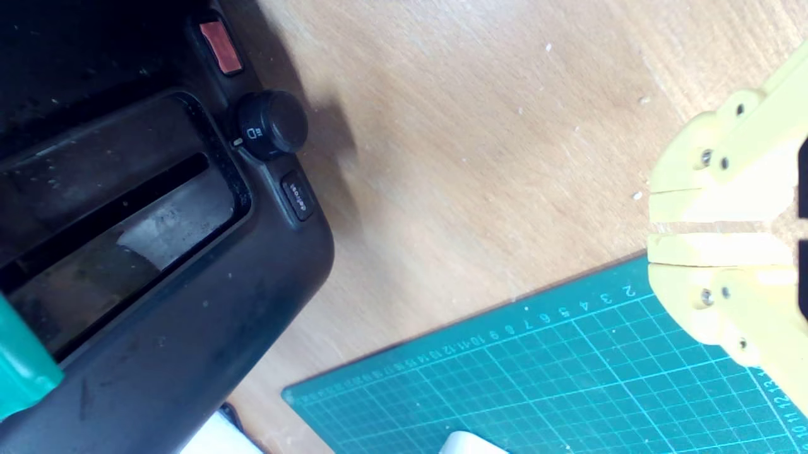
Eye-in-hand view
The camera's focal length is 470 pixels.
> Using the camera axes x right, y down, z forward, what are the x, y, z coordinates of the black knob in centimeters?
(-6.2, -5.8, 25.0)
